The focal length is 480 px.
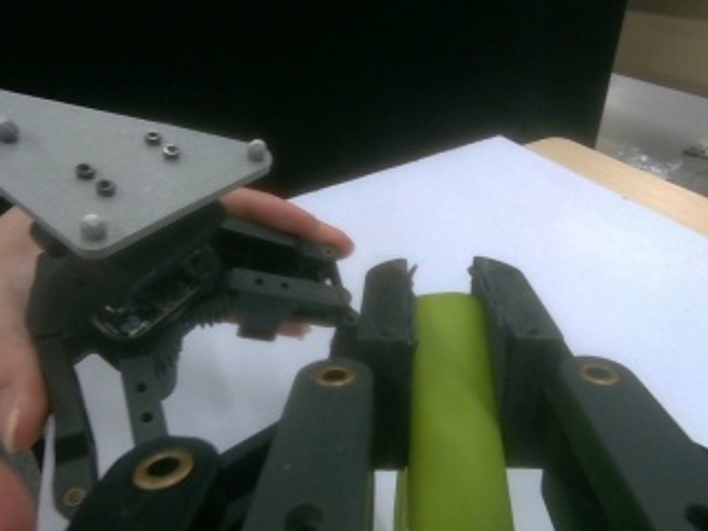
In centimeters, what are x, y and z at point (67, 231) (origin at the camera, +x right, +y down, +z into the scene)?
(-6.6, -0.8, 11.8)

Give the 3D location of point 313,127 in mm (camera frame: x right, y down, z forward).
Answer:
(-79, -277, 974)

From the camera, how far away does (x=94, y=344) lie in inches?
6.31

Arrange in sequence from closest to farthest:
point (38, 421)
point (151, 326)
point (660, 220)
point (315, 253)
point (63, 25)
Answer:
point (38, 421), point (151, 326), point (315, 253), point (660, 220), point (63, 25)

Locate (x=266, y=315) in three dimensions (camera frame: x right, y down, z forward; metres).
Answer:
(-0.035, 0.020, 0.198)

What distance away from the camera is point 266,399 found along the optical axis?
0.31m

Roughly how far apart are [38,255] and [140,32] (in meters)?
0.69

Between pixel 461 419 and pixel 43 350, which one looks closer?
pixel 461 419

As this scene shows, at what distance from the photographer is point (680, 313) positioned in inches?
12.43

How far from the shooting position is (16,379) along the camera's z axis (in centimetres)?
14.5

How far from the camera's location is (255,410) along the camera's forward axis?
0.30m

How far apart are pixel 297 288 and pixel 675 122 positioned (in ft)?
8.17

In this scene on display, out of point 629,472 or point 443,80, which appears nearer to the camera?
point 629,472

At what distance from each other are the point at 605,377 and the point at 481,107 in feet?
3.88

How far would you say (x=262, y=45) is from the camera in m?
0.85

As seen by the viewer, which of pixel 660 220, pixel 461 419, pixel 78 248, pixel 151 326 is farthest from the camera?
pixel 660 220

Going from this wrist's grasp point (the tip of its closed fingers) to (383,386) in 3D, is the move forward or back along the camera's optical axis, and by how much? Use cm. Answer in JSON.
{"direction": "back", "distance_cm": 3.4}

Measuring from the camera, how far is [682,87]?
1511 mm

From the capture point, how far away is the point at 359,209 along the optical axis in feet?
1.58

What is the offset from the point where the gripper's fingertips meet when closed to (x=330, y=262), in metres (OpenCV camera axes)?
(-0.029, -0.008, 0.096)

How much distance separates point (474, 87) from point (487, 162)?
0.67 m

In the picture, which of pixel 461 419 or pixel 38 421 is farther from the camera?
pixel 38 421

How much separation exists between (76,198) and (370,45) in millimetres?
947

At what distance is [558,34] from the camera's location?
113.6 cm

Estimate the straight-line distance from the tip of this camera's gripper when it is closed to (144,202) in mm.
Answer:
78

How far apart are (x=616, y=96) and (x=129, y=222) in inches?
112.34

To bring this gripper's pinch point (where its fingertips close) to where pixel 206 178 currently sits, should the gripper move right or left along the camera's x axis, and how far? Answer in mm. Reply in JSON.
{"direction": "left", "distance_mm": 60}
